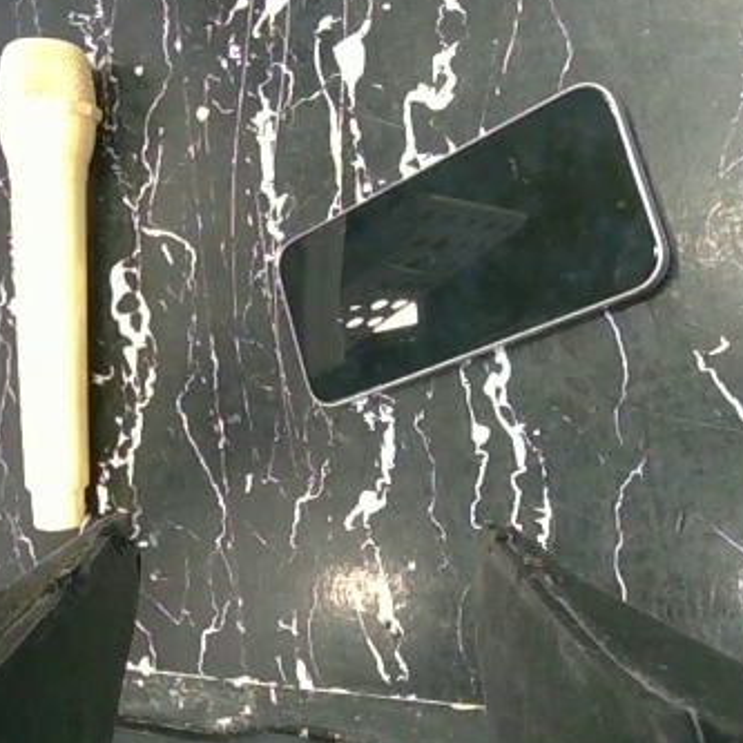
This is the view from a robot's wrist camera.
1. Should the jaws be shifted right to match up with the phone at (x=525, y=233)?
Yep
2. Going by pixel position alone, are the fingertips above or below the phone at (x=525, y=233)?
Below
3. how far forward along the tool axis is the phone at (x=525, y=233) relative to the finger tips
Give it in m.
About 0.159 m
